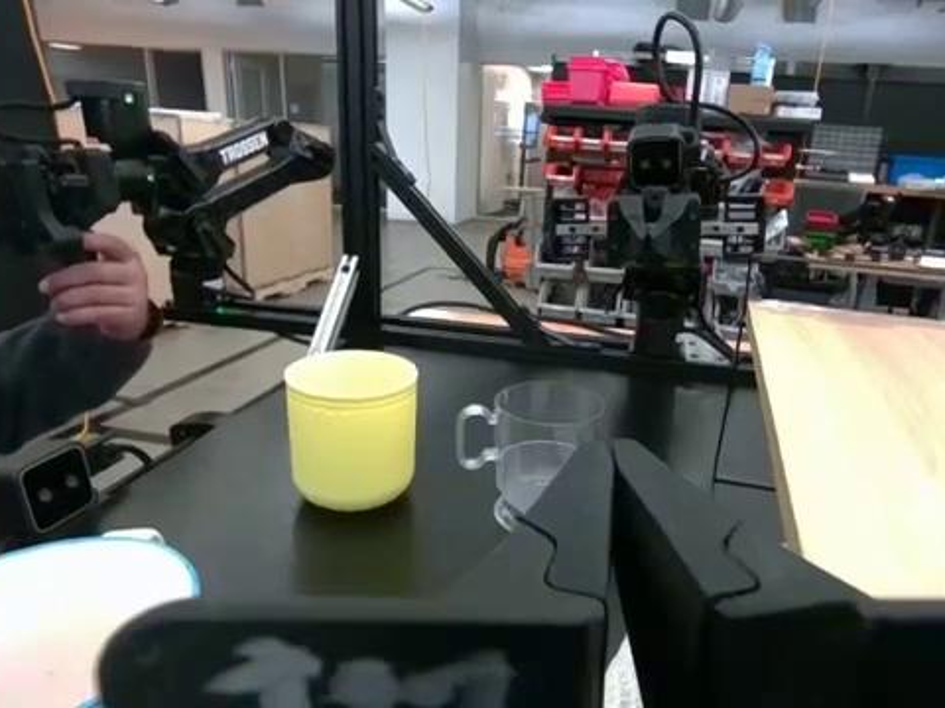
Question: Which way must the camera pan, left or right, for the yellow mug to arrive at the middle of the frame? Format: JSON
Answer: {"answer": "left"}

Question: If the handle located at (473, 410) is nudged a bit to the right in the camera view, does the horizontal gap between it and the yellow mug shrink? Format: JSON
Answer: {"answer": "no"}

